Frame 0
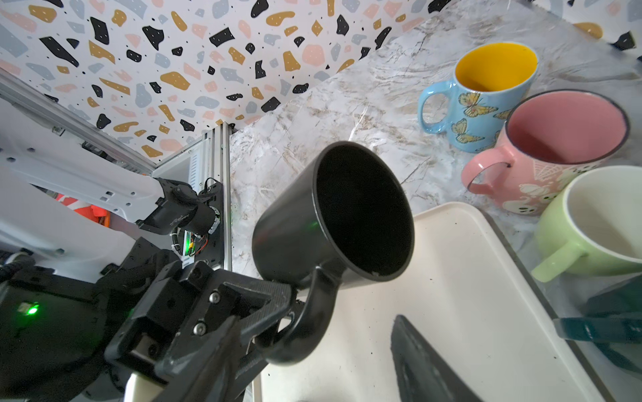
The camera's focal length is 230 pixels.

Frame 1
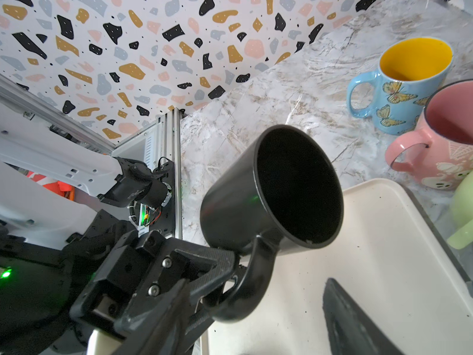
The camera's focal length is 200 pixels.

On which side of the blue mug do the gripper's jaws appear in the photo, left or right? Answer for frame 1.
left

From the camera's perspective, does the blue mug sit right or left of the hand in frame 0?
right

